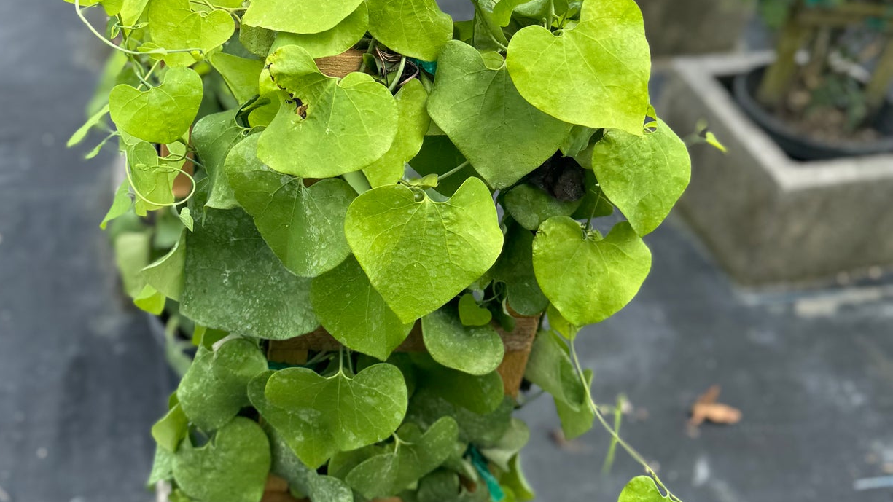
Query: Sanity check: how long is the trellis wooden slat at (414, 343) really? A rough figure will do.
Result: ~23 centimeters
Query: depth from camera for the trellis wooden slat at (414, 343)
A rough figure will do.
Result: ~124 centimeters
